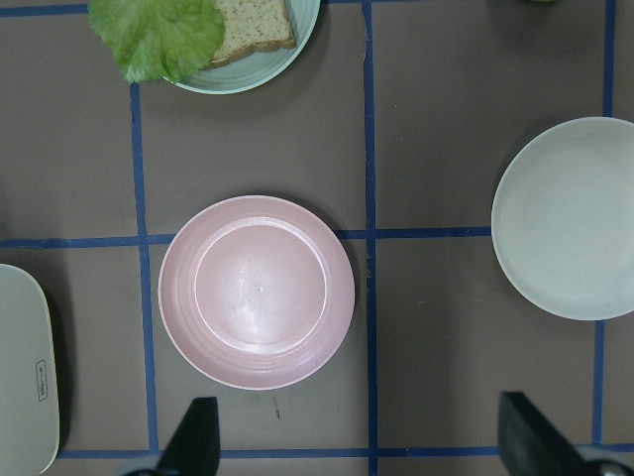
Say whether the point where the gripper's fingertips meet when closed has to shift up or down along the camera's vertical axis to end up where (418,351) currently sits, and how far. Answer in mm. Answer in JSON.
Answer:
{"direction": "down", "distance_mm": 63}

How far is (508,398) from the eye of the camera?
5.54 inches

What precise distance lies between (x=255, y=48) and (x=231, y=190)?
14.5 cm

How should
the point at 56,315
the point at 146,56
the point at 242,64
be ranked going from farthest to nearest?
1. the point at 56,315
2. the point at 242,64
3. the point at 146,56

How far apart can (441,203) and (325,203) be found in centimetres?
12.1

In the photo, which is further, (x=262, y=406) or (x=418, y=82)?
(x=262, y=406)

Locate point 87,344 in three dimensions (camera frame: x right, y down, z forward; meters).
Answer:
(-0.254, 0.115, 0.503)

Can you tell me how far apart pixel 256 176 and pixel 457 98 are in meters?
0.223

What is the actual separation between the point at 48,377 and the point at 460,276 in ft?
1.449

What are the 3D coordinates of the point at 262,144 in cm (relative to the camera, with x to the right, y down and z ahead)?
(-6.0, -10.0, 48.1)

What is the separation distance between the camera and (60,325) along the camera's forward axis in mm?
501

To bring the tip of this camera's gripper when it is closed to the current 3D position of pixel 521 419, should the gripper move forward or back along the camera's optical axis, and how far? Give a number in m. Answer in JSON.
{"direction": "back", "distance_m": 0.030}

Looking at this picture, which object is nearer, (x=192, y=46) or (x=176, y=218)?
(x=192, y=46)

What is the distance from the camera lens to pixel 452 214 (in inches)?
18.96

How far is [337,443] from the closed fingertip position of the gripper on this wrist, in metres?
0.383

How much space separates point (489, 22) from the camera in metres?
0.465

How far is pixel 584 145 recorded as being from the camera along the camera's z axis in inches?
18.13

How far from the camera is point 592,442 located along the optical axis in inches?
19.60

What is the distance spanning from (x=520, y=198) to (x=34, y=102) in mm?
516

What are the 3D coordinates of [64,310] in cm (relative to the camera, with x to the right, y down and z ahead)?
(-27.8, 7.7, 50.0)

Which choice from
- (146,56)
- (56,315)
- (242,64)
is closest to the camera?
(146,56)

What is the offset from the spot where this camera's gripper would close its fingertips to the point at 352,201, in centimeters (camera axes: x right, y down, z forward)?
(2.2, -9.8, 32.4)

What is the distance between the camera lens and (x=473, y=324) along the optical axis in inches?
19.30

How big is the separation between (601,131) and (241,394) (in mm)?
460

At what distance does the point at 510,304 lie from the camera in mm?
488

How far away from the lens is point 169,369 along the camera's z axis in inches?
19.84
